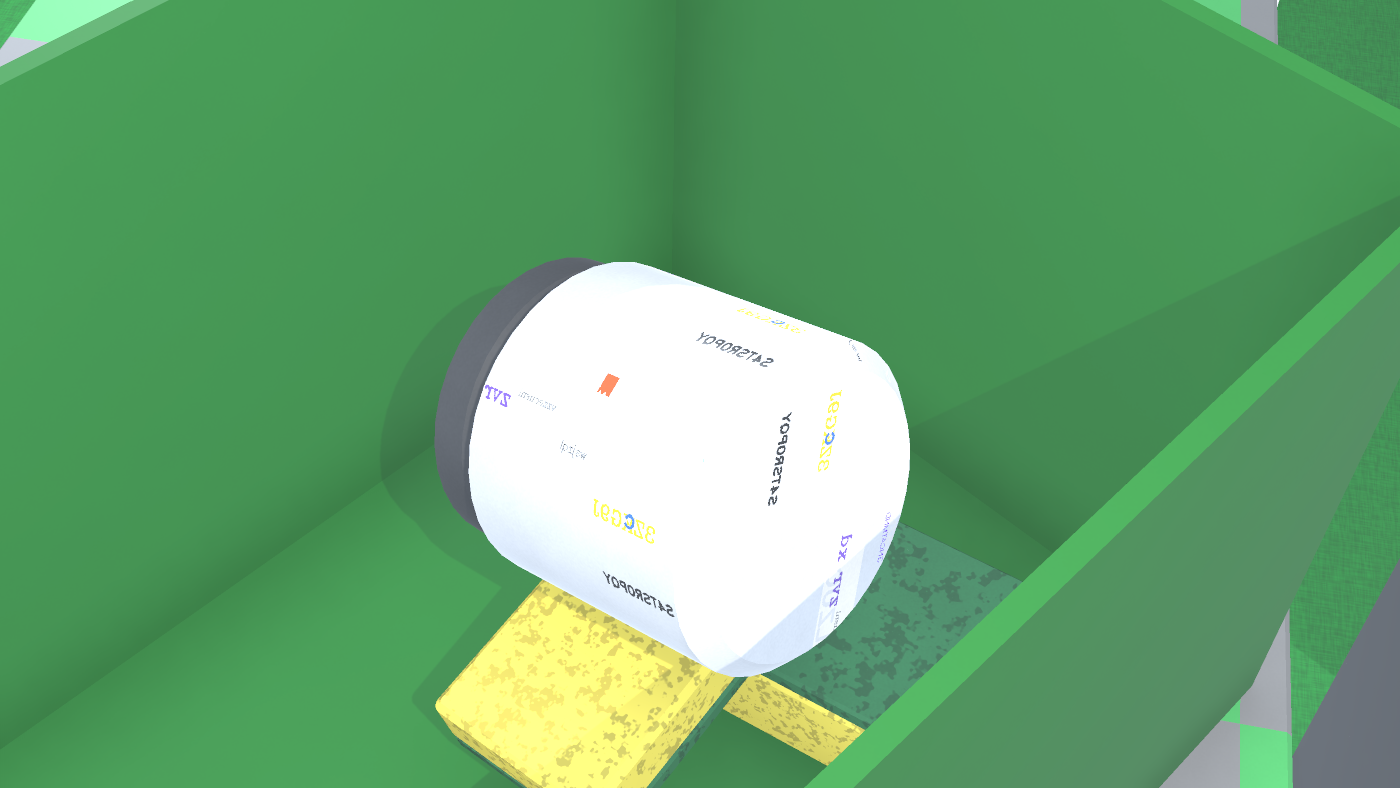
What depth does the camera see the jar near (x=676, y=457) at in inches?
16.4
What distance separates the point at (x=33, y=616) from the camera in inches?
20.4
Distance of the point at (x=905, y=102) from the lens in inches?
20.7
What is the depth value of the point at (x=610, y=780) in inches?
18.8
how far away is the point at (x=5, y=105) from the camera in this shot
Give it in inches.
16.2
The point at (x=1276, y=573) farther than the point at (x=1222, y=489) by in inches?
4.2
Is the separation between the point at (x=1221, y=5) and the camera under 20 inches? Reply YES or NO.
NO
